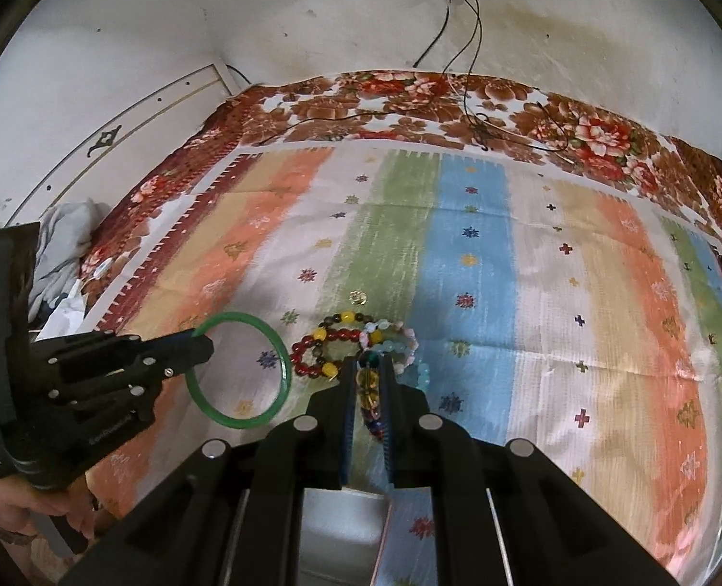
**Question:** Which of pixel (173,462) and pixel (327,102) is the camera farther from?
**Answer:** pixel (327,102)

**Question:** From the camera's point of view, is pixel (404,333) or pixel (561,132) farther away?
**Answer:** pixel (561,132)

**Question:** Looking at this photo, is the floral blanket near (417,105) farther from the camera than pixel (213,258)? Answer yes or no.
**Answer:** yes

